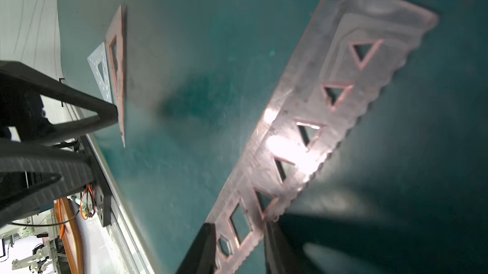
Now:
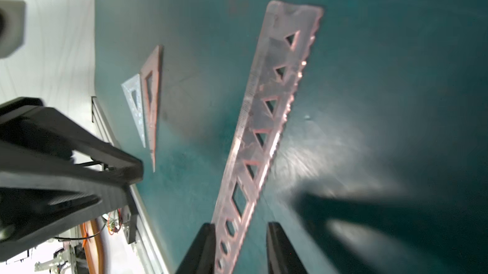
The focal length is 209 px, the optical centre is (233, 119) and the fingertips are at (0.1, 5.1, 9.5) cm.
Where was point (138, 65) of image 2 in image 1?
[102, 33]
